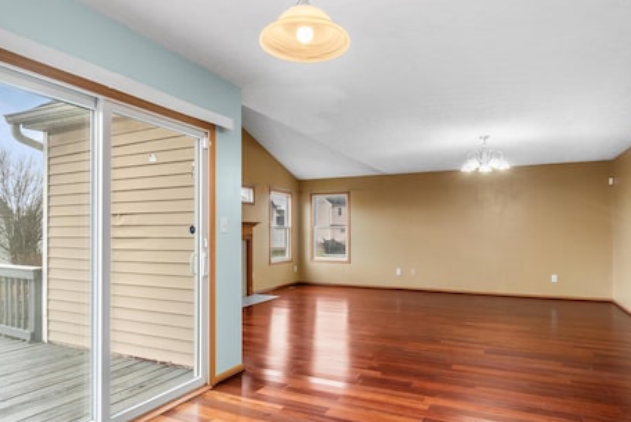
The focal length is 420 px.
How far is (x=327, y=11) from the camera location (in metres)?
2.35

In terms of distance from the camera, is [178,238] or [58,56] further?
[178,238]

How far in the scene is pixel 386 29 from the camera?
2555 millimetres

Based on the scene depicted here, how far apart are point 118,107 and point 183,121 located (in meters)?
0.48

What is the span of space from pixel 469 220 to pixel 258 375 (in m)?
5.55

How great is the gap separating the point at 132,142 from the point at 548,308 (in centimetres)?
601

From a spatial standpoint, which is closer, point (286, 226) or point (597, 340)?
point (597, 340)

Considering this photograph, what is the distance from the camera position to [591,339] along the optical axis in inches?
171

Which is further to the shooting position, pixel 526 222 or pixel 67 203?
pixel 526 222

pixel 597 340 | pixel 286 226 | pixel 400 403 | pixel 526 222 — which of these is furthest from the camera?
pixel 286 226

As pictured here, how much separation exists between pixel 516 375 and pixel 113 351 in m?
3.02

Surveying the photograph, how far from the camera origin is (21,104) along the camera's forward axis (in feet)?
6.95

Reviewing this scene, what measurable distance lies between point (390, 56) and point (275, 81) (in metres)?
0.96

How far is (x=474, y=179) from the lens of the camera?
7620 millimetres

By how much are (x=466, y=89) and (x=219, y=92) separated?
2020 mm

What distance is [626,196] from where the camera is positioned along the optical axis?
592 cm

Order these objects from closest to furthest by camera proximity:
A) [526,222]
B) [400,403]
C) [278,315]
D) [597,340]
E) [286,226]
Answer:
[400,403] → [597,340] → [278,315] → [526,222] → [286,226]

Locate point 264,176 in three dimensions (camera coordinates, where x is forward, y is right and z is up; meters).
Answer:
(7.85, -0.95, 0.62)

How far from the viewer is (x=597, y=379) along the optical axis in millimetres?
3148

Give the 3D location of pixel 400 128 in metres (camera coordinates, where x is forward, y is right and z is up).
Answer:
(4.92, 0.98, 0.95)

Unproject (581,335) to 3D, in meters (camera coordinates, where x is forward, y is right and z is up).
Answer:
(4.52, 2.94, -1.38)

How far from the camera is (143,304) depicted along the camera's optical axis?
3020 millimetres

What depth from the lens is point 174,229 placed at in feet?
10.3
